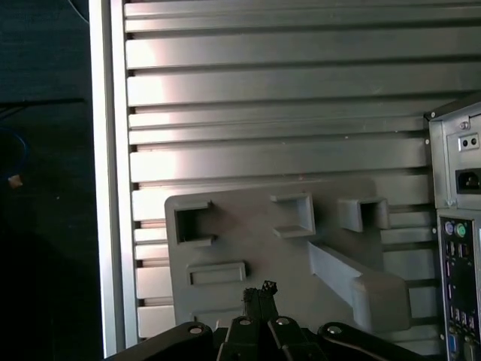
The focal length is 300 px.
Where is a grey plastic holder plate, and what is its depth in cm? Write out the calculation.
Location: (259, 229)
Edge pixels: (170, 268), (381, 249)
Apparent size = √((381 - 170)² + (268 - 249)²) = 212 px
Real size ≈ 21.6 cm
Distance from the camera = focal length · real size / apparent size = 300 · 21.6 / 212 = 30.6 cm
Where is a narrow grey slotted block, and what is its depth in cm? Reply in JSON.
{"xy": [376, 295], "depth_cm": 16.4}
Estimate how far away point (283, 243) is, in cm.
30.2
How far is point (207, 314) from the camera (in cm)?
29.2
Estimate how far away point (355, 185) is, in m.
0.307
